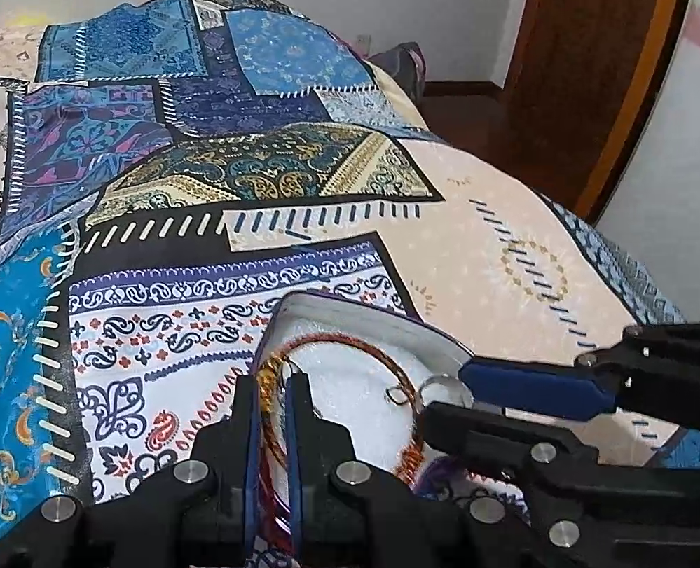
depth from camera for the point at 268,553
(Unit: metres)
about 0.126 metres
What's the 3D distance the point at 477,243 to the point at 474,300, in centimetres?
about 5.3 centimetres
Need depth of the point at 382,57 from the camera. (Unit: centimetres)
about 145.4 centimetres
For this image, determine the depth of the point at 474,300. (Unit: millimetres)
about 239 millimetres
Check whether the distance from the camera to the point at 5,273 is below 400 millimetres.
yes
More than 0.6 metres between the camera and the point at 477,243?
no
